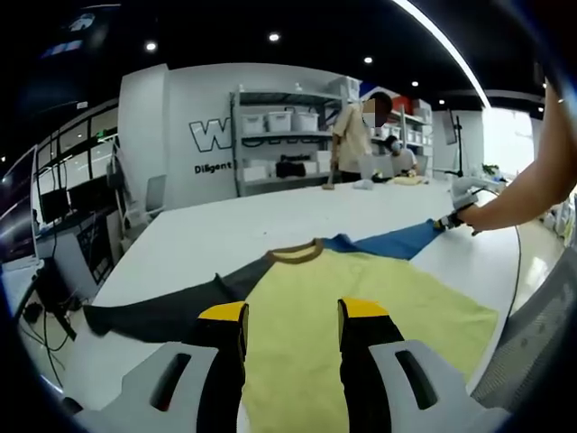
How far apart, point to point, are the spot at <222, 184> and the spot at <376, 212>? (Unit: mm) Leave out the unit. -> 2290
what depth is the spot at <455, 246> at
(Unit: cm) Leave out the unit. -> 36.1
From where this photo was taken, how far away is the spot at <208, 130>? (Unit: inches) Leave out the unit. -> 88.2
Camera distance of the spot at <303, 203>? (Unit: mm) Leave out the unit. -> 864
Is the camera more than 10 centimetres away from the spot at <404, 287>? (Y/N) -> Y
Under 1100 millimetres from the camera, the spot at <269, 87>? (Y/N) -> N
